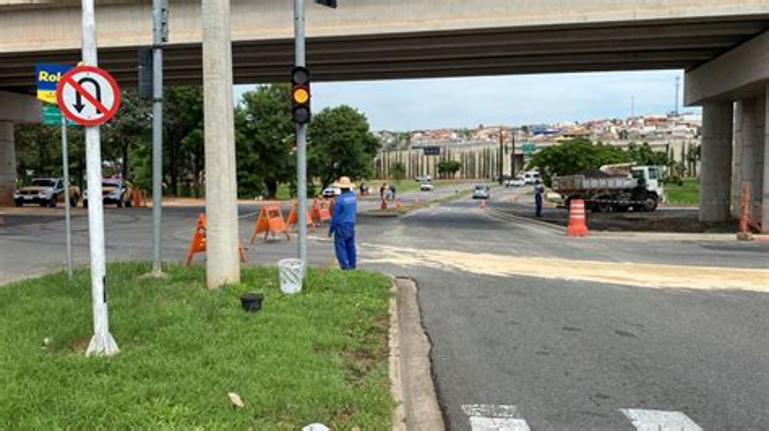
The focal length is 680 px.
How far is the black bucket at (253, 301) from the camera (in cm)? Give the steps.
Opposite edges: (239, 299), (263, 299)
True span ≈ 26.6 cm
Span in pixels = 263 - 239 = 24 px
Distance from the camera = focal length · true span / span in pixels = 680 · 26.6 / 24 = 753.7 cm
